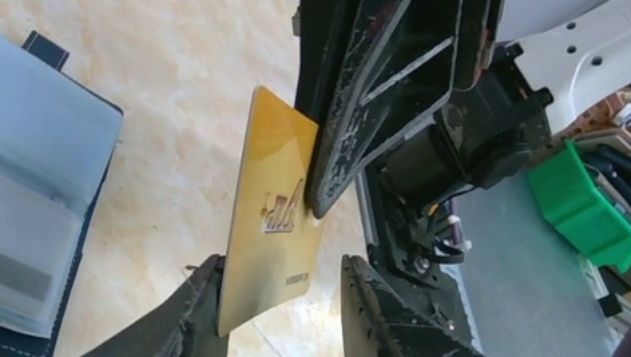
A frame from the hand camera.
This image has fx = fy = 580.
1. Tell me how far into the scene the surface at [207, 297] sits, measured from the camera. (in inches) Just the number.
4.3
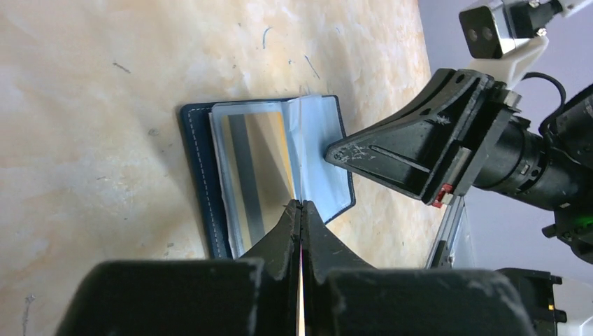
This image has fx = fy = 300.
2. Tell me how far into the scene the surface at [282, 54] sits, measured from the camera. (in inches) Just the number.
8.7
